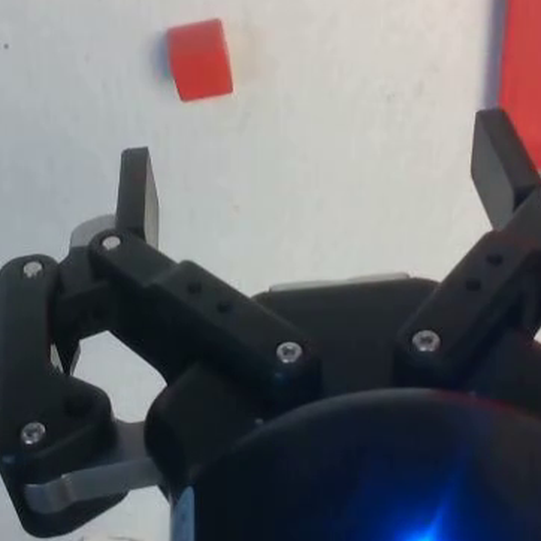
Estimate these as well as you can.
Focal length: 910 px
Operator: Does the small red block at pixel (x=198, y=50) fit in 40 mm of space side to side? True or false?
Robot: true
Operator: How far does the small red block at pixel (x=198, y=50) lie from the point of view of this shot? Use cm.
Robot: approximately 47.3 cm
